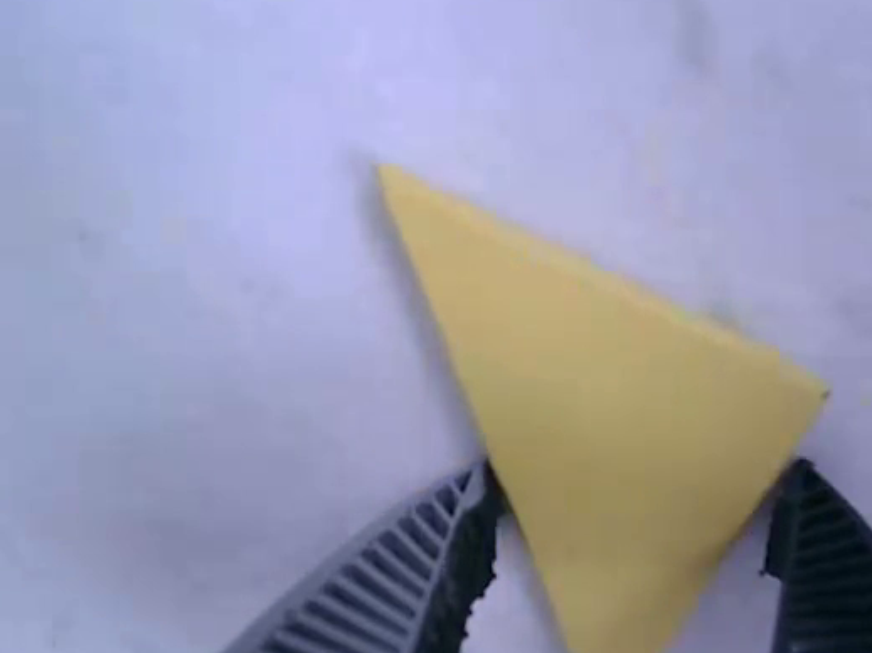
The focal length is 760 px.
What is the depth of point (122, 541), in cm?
13.1
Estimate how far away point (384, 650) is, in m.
0.09
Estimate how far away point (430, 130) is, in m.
0.11
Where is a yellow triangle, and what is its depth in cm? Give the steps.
Position in the image: (640, 426)
Endpoints: (488, 450), (755, 343)
Size in the image = sqrt((755 - 488)^2 + (450 - 343)^2) = 288 px
True size ≈ 4.4 cm
Depth = focal length * true size / size in the image = 760 * 4.4 / 288 = 11.6 cm
